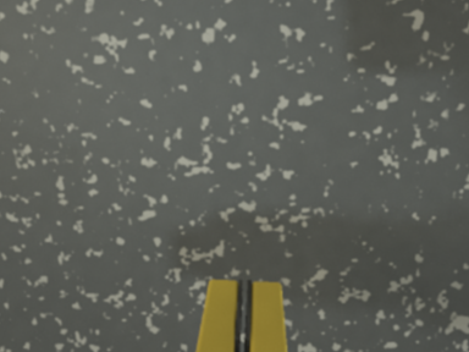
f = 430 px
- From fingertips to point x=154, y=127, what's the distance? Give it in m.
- around 0.060 m
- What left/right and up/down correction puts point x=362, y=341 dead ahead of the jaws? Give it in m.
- right: 0.040 m, down: 0.035 m
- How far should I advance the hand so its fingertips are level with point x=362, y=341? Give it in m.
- around 0.034 m
